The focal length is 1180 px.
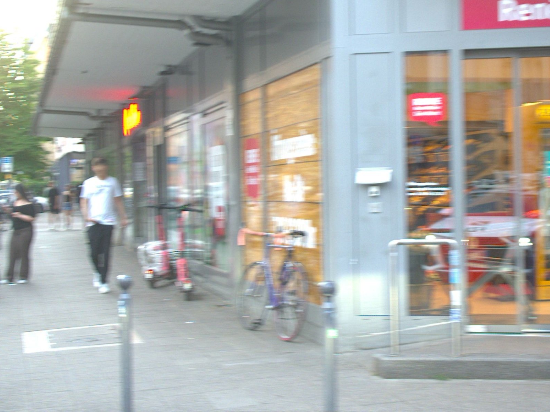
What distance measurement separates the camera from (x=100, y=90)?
81.9ft

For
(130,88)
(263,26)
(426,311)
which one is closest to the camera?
(426,311)

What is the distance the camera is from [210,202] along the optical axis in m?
16.4

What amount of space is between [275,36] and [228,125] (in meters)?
2.99

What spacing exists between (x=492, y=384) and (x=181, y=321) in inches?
198

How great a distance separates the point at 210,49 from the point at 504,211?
502cm

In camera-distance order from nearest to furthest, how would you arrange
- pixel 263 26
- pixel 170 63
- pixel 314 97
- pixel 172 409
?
pixel 172 409 < pixel 314 97 < pixel 263 26 < pixel 170 63

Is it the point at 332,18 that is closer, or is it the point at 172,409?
the point at 172,409

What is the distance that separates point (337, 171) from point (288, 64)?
6.37 feet

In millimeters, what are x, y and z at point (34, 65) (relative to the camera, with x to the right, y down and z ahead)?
(-16103, -9340, 78731)

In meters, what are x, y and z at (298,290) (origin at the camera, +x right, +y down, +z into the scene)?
(0.22, 0.78, 10.94)

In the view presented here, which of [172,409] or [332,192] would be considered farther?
[332,192]

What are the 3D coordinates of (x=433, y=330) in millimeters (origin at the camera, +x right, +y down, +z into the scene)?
(1285, 1003, 9555)

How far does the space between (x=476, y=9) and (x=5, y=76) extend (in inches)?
2816

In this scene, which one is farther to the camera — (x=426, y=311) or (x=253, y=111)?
(x=253, y=111)

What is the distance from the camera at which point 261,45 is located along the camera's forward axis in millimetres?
12873

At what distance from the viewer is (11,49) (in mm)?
78939

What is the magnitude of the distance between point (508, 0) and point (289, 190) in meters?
3.34

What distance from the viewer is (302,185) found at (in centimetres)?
1129

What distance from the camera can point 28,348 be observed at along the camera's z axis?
1101cm

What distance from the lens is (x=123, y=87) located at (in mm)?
23862

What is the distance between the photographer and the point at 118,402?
8197mm

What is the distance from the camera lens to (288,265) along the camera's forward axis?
468 inches
